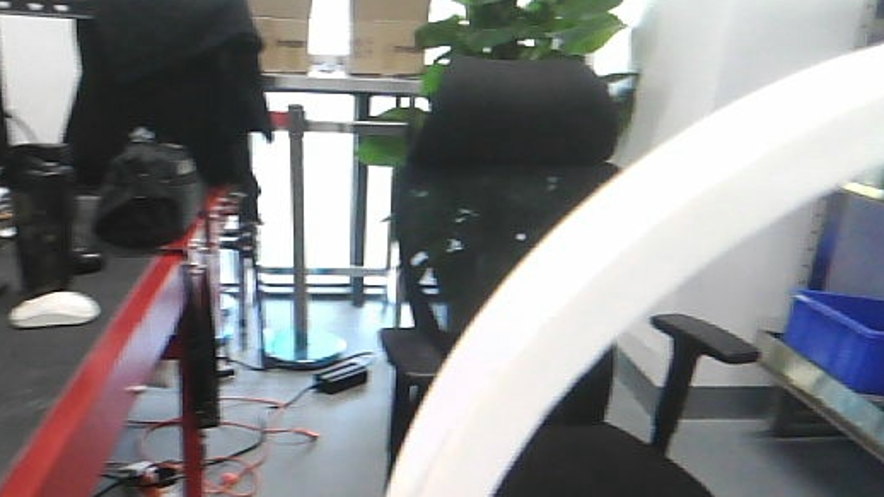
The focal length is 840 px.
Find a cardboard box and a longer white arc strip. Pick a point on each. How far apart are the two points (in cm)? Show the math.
Cardboard box: at (384, 46), depth ≈ 252.5 cm
Longer white arc strip: at (869, 106), depth ≈ 7.5 cm
Offset across the image ≈ 91.8 cm
Depth offset = 252.5 - 7.5 = 245.0 cm
Straight-line distance = √(offset across the image² + depth offset²) = √(91.8² + 245.0²) = 261.6 cm
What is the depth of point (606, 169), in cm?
160.9
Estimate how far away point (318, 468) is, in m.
2.185
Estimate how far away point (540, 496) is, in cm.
140.6
